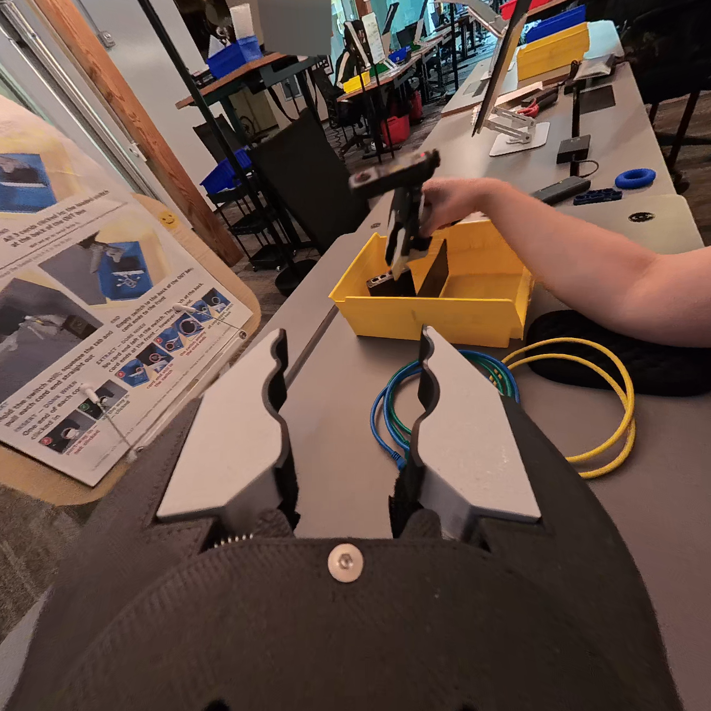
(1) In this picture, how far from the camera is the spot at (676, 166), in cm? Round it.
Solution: Somewhere near 174 centimeters.
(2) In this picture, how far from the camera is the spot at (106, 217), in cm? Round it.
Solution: Somewhere near 36 centimeters.
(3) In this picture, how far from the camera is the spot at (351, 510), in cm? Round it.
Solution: Somewhere near 36 centimeters.
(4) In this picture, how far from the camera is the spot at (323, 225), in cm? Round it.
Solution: Somewhere near 105 centimeters.
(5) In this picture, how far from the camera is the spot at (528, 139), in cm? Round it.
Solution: Somewhere near 99 centimeters.
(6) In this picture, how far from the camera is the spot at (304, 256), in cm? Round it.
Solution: Somewhere near 266 centimeters.
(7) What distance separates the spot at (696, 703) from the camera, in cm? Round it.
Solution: Estimated at 20 centimeters.
